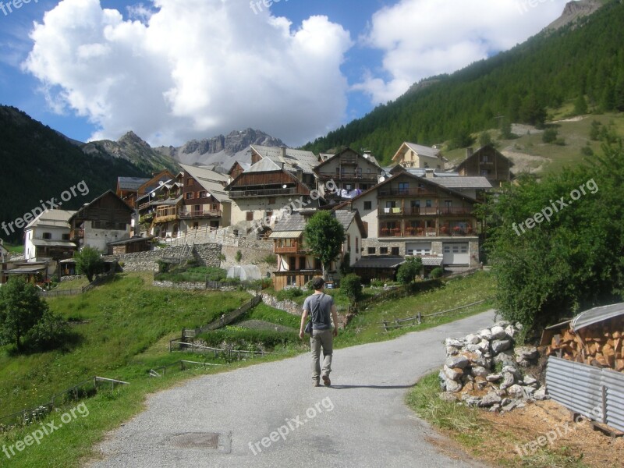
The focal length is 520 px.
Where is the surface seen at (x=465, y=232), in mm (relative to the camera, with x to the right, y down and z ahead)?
(15794, -121, 53125)

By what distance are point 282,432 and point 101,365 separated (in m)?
28.6

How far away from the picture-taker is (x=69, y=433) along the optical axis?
9.62 metres

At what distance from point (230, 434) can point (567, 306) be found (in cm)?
1068

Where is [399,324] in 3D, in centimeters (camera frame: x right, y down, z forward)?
(508, 526, 2986)

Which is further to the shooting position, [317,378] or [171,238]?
[171,238]

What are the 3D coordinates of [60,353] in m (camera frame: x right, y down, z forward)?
(-18.65, 8.88, 38.22)

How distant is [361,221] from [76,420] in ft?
147

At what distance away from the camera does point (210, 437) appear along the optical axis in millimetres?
8820

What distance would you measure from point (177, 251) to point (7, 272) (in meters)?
21.7

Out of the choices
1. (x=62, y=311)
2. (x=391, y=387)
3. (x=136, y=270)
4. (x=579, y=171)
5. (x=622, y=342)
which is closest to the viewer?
(x=622, y=342)

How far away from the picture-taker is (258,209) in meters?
67.8

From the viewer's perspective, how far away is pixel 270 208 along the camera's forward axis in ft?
220

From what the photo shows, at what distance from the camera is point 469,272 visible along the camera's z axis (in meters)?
45.8

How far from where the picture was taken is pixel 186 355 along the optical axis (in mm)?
30406

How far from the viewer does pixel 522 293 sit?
14523mm

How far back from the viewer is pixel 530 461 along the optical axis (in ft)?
25.8

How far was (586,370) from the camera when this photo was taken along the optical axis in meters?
10.2

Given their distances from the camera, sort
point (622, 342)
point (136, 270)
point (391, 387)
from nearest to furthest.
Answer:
1. point (622, 342)
2. point (391, 387)
3. point (136, 270)

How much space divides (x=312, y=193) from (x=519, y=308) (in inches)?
2094

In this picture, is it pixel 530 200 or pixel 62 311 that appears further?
pixel 62 311

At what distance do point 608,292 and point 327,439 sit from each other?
12.5 metres

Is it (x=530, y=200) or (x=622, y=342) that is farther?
(x=530, y=200)
